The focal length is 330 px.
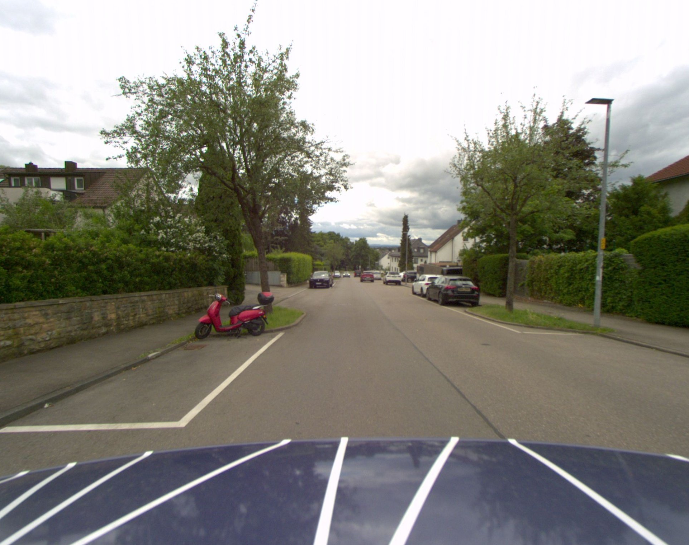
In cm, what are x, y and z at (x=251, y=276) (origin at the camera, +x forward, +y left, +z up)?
(2961, 842, -40)

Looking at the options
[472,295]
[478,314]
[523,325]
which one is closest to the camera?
[523,325]

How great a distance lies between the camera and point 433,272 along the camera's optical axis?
36255mm

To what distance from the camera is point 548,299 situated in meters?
15.2

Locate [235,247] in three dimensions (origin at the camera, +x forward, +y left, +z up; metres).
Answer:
(15.50, 5.19, 1.17)

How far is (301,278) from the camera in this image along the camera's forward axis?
113ft

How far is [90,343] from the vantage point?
7.15 m

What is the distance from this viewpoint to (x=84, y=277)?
7.54 m

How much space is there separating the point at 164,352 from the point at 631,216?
23003 millimetres

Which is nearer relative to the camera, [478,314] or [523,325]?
[523,325]

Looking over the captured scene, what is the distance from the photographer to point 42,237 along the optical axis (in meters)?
13.4

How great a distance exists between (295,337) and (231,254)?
26.4 ft

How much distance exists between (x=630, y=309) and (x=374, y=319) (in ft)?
27.9

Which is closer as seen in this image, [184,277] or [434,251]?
[184,277]

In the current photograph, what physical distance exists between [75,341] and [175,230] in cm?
824

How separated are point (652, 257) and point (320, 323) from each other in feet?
32.5

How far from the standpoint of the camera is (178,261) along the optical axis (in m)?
11.1

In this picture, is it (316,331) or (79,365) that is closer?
(79,365)

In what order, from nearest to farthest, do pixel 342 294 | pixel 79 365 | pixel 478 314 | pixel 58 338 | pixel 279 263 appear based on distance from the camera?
1. pixel 79 365
2. pixel 58 338
3. pixel 478 314
4. pixel 342 294
5. pixel 279 263

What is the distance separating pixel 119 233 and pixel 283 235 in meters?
54.0

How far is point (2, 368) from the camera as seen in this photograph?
17.5ft

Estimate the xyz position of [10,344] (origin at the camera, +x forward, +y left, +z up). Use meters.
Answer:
(5.43, 5.55, -1.20)

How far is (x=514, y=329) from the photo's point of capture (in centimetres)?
970
